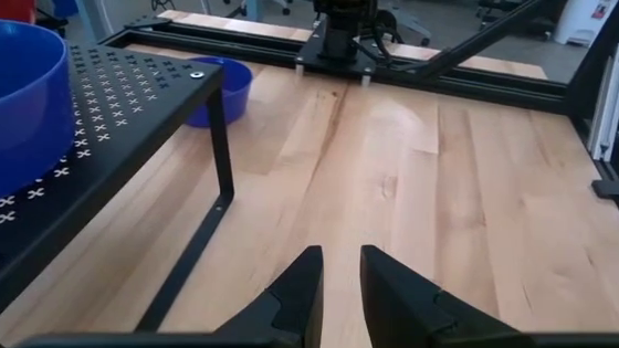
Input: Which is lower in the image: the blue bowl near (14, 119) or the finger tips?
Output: The finger tips.
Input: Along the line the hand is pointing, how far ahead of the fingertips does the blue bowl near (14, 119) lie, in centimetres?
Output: 5.2 centimetres.
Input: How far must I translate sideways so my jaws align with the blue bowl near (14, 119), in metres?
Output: Left: 0.133 metres.
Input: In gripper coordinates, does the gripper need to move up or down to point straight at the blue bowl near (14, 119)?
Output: Up.
